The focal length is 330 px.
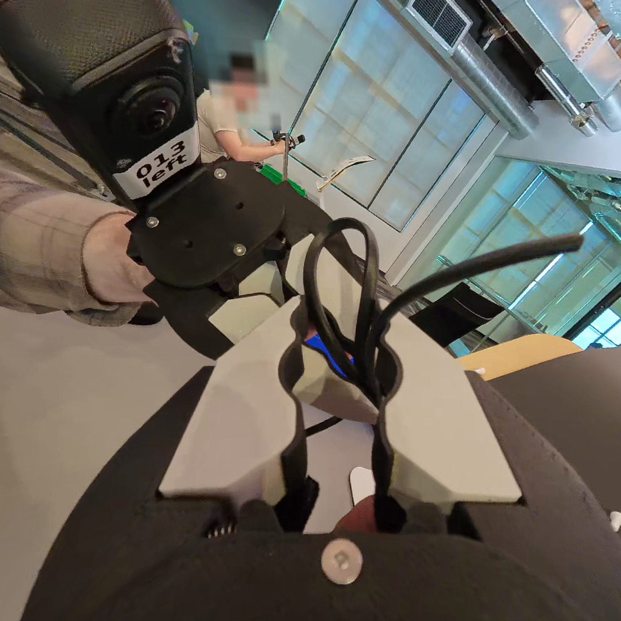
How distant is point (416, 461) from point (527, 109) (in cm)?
557.5

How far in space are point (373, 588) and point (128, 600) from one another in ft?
0.111

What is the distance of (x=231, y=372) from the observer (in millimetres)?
93

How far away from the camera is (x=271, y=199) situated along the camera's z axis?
0.169m

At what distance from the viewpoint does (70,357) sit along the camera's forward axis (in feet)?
1.301

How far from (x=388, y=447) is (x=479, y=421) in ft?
0.078

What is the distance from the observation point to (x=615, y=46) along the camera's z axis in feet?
9.099

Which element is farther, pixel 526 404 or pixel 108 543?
pixel 526 404

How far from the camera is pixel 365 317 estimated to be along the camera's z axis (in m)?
0.132

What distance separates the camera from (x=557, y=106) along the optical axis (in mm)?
4022

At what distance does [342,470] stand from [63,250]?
1.342 feet

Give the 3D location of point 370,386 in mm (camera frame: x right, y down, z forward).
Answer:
(27, 34, 140)

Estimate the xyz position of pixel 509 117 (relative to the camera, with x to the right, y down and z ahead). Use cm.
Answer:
(261.2, -246.3, 424.3)

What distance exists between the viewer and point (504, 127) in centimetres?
464.5

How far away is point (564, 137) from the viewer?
12.138ft

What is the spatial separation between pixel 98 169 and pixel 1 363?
32.8 cm

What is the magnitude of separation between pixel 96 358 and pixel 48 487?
0.530 ft

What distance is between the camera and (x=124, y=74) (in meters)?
0.097

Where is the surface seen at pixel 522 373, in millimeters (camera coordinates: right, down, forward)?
(283, 86, 406)
